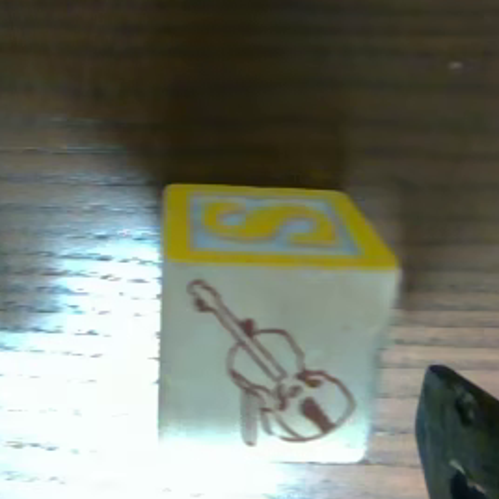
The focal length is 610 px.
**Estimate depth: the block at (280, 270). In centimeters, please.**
7.4 cm

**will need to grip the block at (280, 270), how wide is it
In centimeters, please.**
2.8 cm

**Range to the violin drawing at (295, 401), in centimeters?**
8.0 cm

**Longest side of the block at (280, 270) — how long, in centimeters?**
4.0 cm

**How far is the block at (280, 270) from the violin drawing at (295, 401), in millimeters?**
19 mm

